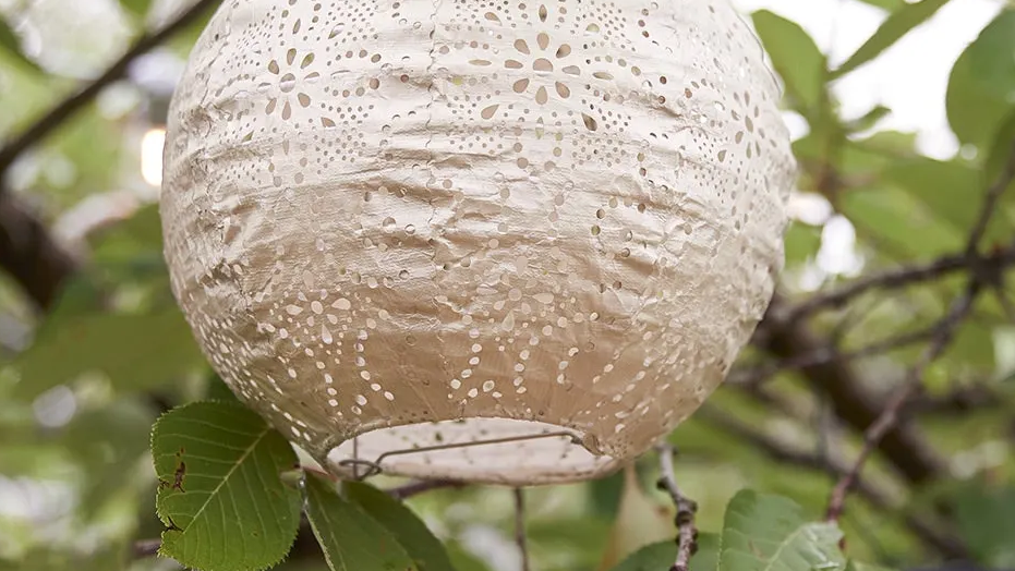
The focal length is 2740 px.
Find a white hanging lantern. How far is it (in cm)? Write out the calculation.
Location: (475, 182)
Endpoints: (161, 186), (789, 177)
Size in pixels = √((789 − 161)² + (186 − 177)²) = 628 px
True size ≈ 19.7 cm
Distance from the camera = focal length × true size ÷ size in pixels = 2740 × 19.7 ÷ 628 = 86.0 cm
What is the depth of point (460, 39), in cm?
84.1
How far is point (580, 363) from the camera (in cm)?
86.4
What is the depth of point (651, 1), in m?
0.874
